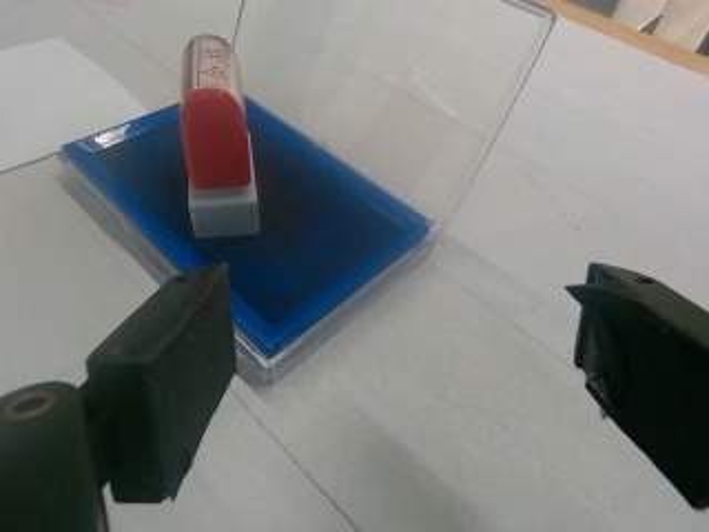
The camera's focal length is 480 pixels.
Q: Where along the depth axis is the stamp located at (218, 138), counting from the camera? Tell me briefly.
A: Looking through the camera, the stamp located at (218, 138) is about 0.154 m away.
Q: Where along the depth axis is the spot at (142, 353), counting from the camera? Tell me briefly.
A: Looking through the camera, the spot at (142, 353) is about 0.066 m away.
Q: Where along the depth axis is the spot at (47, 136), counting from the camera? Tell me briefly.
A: Looking through the camera, the spot at (47, 136) is about 0.226 m away.
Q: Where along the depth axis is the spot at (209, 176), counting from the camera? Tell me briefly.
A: Looking through the camera, the spot at (209, 176) is about 0.163 m away.
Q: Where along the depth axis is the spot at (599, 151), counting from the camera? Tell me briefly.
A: Looking through the camera, the spot at (599, 151) is about 0.267 m away.
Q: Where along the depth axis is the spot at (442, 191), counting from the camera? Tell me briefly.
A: Looking through the camera, the spot at (442, 191) is about 0.212 m away.
